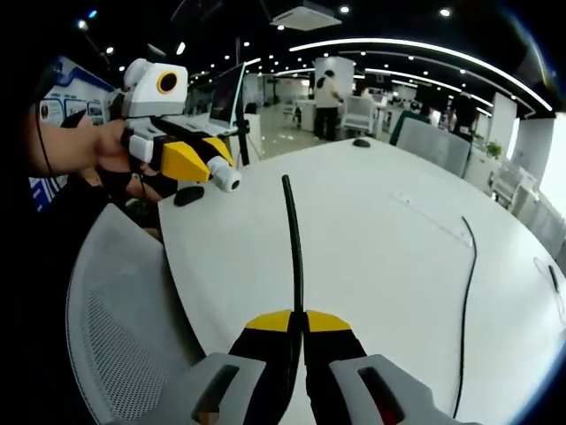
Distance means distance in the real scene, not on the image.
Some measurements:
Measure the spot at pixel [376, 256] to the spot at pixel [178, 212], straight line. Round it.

50 cm

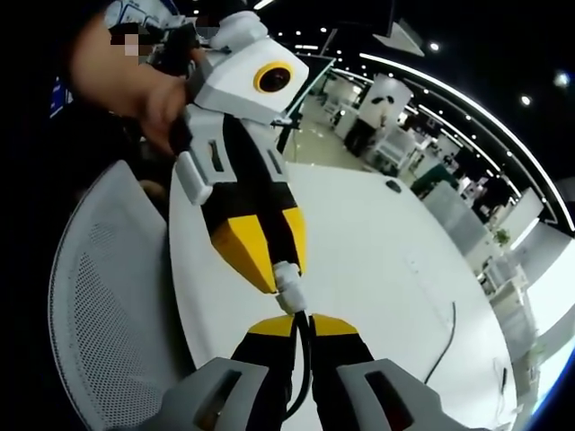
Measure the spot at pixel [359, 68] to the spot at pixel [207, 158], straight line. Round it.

627 cm

